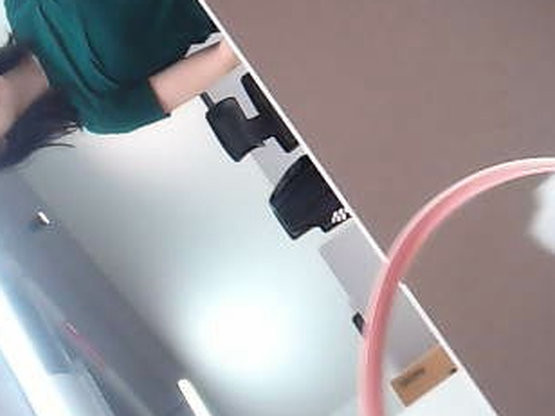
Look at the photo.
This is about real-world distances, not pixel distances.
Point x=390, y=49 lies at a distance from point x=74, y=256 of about 5.32m.
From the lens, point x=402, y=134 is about 0.65m away.
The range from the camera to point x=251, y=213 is 5.45m.
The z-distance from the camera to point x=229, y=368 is 6.05m.
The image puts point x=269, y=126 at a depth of 3.28m.
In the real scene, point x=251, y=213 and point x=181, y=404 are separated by 1.59m, point to point.
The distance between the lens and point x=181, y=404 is 6.09m.
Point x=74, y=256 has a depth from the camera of 5.76m.
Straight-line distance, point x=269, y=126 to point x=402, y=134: 2.65m.
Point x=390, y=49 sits 0.67m from the camera.
